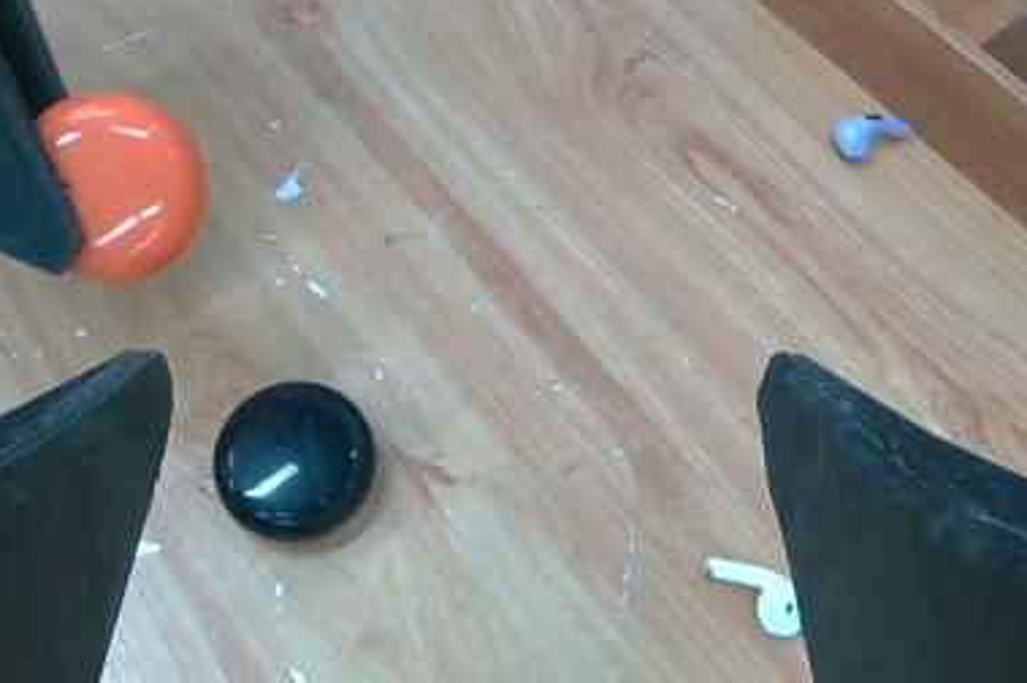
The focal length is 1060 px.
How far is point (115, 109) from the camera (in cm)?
26.4
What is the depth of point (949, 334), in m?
0.373
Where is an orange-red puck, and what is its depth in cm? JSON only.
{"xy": [126, 161], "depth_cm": 26.3}
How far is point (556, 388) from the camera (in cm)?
35.2
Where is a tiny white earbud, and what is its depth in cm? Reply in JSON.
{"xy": [751, 575], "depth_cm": 32.4}
